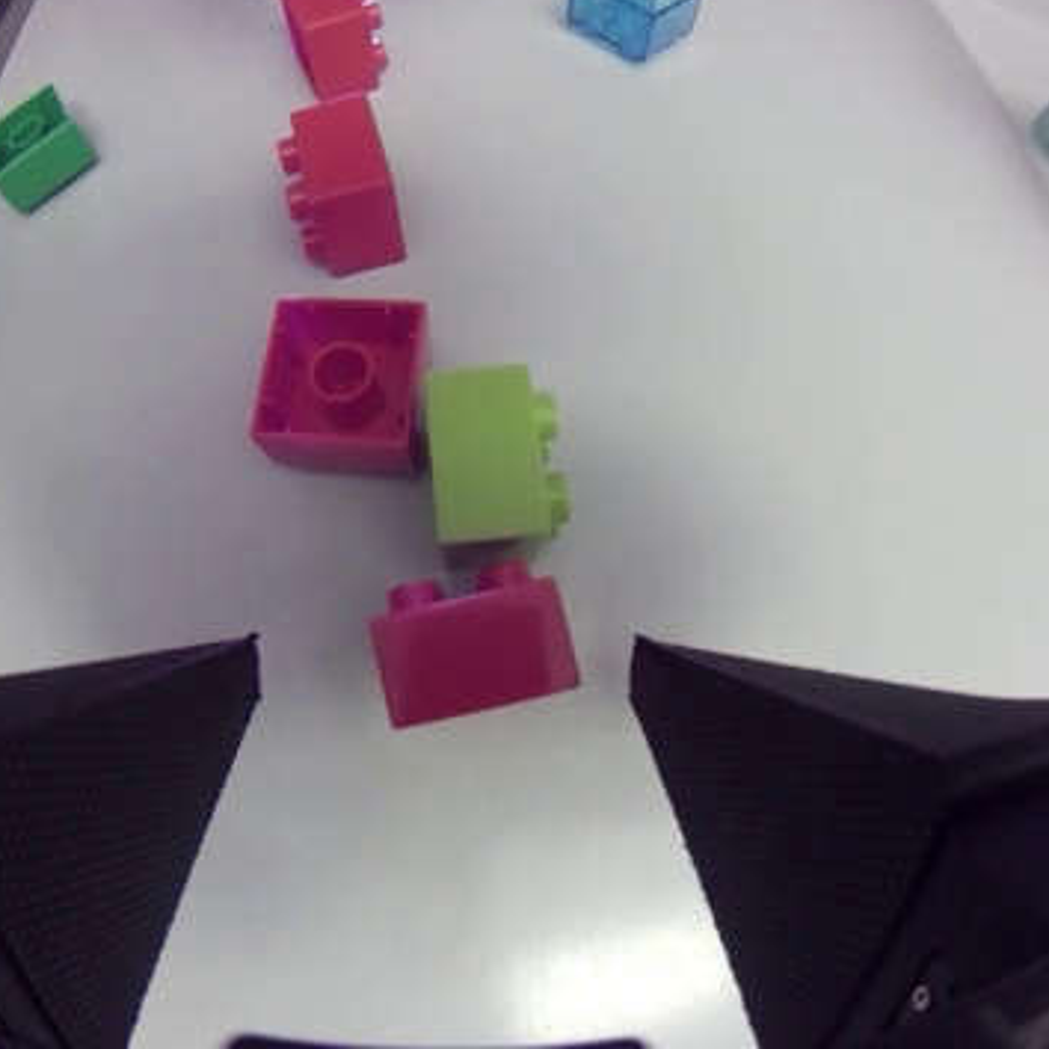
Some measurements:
(1) Determine whether the magenta brick near column 472, row 641 is wider than 3.1cm.
A) Yes
B) No
Solution: B
(2) Width across the lime brick near column 496, row 451, please. (Unit: centimetres)
Solution: 2.1cm
(3) Give the true size of the lime brick near column 496, row 451 along its longest axis.
A) 5.0cm
B) 3.2cm
C) 7.8cm
Solution: B
(4) How far apart, point to point, are the lime brick near column 496, row 451 and the magenta brick near column 472, row 641?
A) 6.9cm
B) 3.3cm
Solution: B
(5) how long the magenta brick near column 472, row 641 is?
A) 6.5cm
B) 13.4cm
C) 27.5cm
D) 3.2cm
Solution: D
